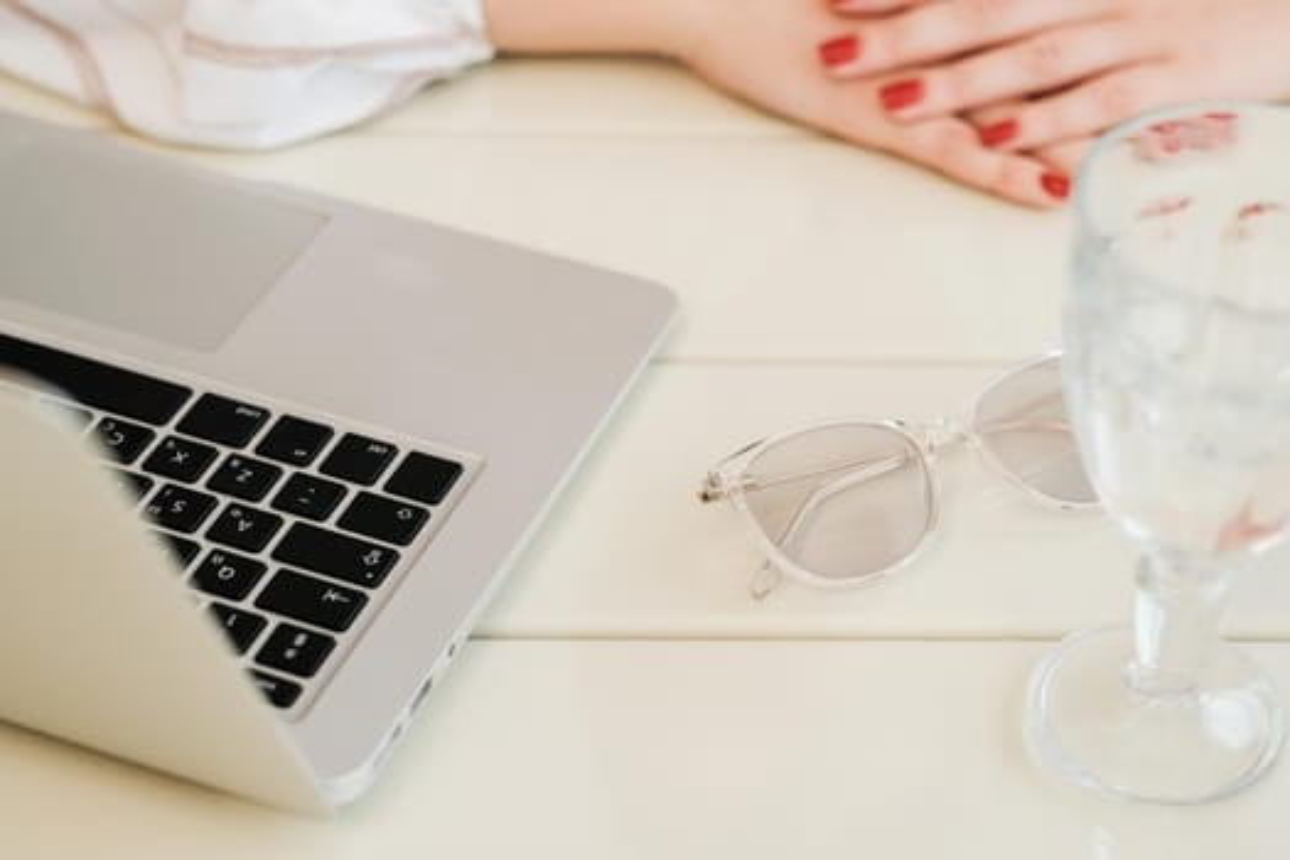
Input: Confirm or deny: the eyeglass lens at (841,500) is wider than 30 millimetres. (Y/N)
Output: Y
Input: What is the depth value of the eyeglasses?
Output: ~831 millimetres
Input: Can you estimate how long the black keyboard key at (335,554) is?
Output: ~29 millimetres
